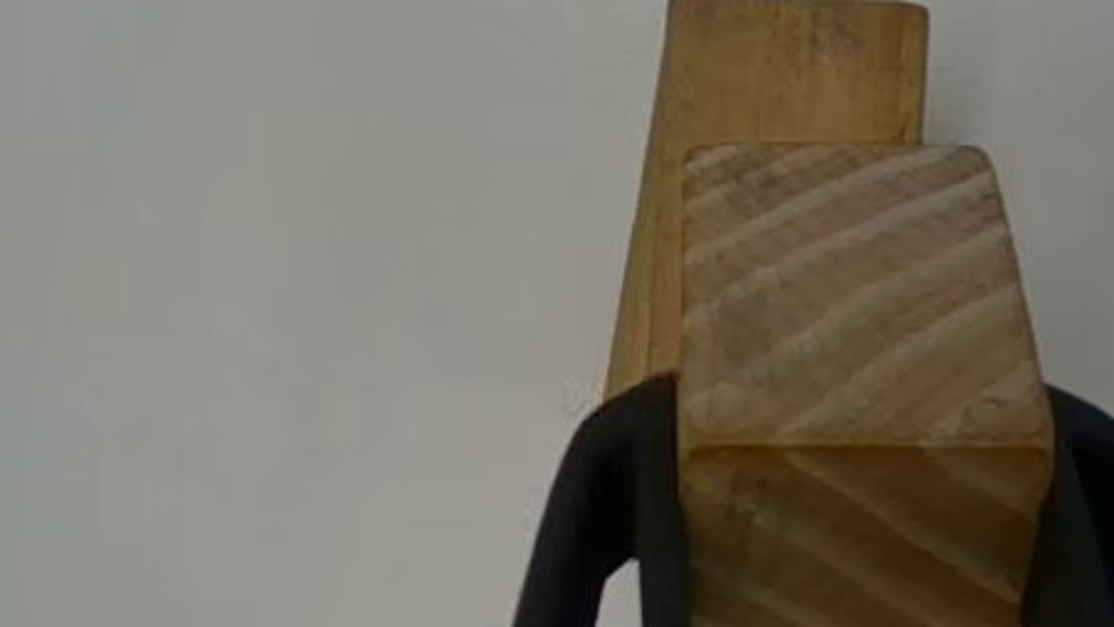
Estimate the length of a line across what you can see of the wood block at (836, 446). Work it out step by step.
Actual size ≈ 2.5 cm
Opposite edges: (679, 446), (1051, 446)
Size in pixels = 1051 - 679 = 372 px
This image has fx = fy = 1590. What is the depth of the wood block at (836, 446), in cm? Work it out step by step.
Depth = focal length × actual size / size in pixels = 1590 × 2.5 / 372 = 10.7 cm
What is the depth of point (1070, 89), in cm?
21.4
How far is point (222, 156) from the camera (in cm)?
22.1
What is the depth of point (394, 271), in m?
0.221
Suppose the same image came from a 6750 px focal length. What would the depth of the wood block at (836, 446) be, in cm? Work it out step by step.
Depth = focal length × actual size / size in pixels = 6750 × 2.5 / 372 = 45.4 cm
